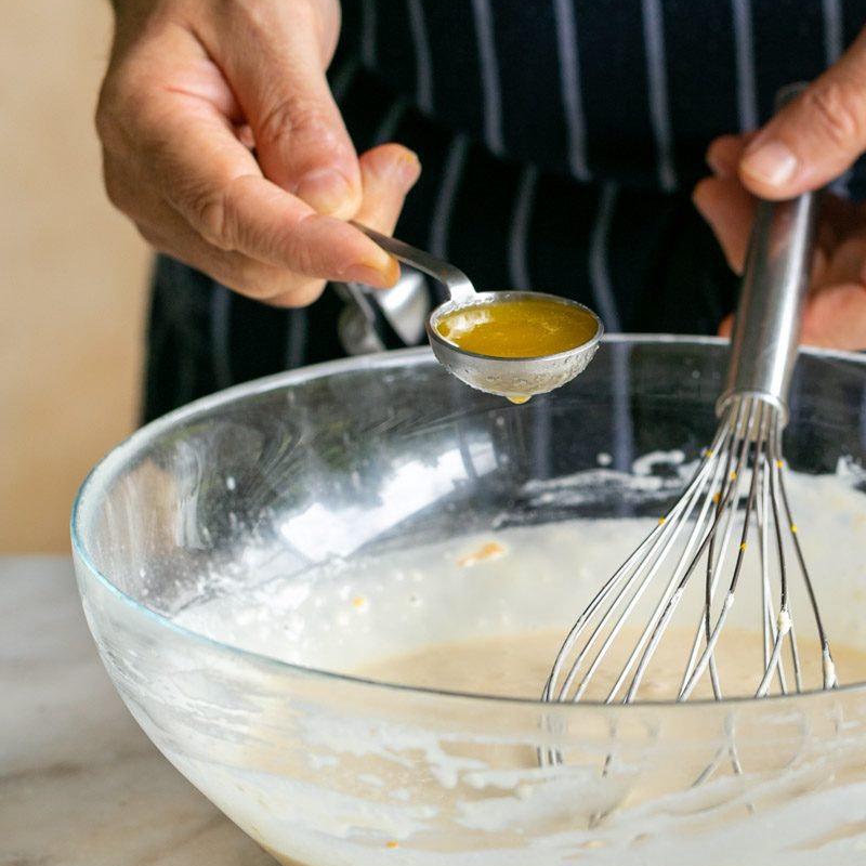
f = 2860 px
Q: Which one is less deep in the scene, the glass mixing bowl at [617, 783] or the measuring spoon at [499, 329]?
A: The glass mixing bowl.
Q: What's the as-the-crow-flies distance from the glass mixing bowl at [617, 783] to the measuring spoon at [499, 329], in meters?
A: 0.173 m.
